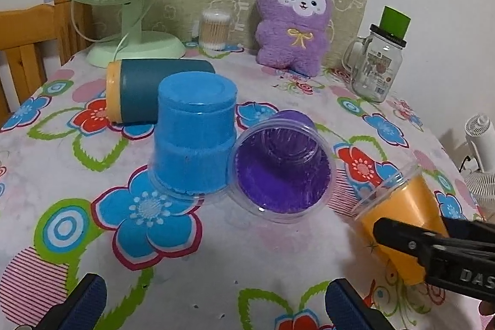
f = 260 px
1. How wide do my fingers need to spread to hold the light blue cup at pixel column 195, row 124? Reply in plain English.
The light blue cup at pixel column 195, row 124: about 2.2 inches.
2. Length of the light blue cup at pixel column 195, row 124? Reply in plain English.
I make the light blue cup at pixel column 195, row 124 about 3.6 inches.
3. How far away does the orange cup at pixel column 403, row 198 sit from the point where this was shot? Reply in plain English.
Looks like 6.1 inches.
